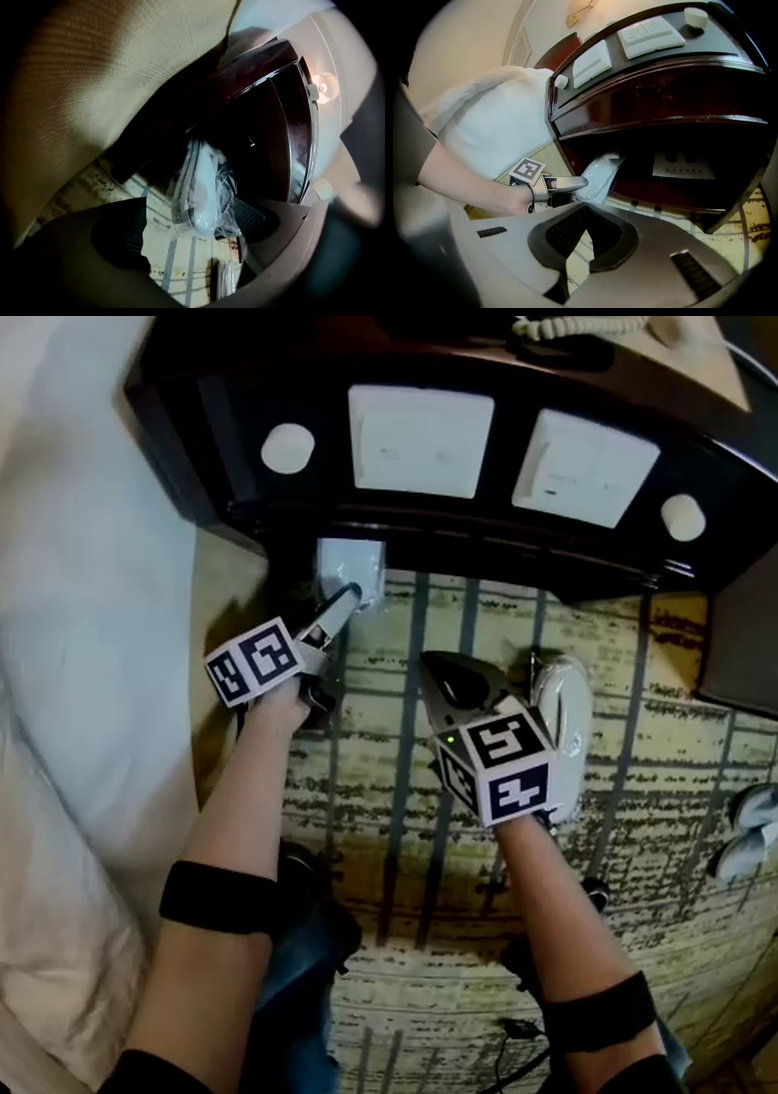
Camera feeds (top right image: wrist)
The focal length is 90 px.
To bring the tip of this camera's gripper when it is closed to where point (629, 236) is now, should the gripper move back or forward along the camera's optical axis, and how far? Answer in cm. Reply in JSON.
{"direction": "back", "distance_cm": 6.1}

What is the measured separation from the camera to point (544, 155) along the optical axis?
303 millimetres

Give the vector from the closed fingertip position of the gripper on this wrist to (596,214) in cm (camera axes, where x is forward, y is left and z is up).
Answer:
(-2.8, -1.7, -0.4)

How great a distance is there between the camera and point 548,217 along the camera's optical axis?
0.212 ft

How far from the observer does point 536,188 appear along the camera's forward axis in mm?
164

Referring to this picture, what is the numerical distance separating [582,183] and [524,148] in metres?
0.208

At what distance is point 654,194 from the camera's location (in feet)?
0.618

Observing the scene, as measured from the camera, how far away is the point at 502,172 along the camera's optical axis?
208 millimetres

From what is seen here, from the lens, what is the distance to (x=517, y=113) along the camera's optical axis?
9.01 inches

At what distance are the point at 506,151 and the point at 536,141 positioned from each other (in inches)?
3.88

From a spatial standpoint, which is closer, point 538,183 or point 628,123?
point 628,123

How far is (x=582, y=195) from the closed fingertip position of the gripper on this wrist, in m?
0.146

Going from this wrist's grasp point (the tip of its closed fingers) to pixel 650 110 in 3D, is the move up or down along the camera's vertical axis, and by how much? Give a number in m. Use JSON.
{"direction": "up", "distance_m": 0.115}

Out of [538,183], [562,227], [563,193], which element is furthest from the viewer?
[563,193]

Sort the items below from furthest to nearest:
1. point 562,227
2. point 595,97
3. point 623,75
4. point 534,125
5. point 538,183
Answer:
point 534,125 → point 538,183 → point 595,97 → point 623,75 → point 562,227

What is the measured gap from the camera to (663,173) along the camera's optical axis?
0.735 feet

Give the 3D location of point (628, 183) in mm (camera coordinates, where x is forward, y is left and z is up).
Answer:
(254, -128, -84)

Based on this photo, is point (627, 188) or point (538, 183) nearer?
point (538, 183)

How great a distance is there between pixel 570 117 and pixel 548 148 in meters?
0.161

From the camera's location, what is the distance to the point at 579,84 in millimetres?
153

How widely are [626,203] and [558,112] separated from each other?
39.1 centimetres

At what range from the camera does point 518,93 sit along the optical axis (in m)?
0.223

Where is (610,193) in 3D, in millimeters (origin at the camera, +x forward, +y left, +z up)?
(263, -77, -114)

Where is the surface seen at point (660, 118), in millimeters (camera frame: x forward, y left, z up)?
(95, -99, 50)

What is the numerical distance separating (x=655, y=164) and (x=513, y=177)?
1.345 feet

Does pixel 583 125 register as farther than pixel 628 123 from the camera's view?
Yes

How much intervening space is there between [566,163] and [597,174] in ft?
0.429
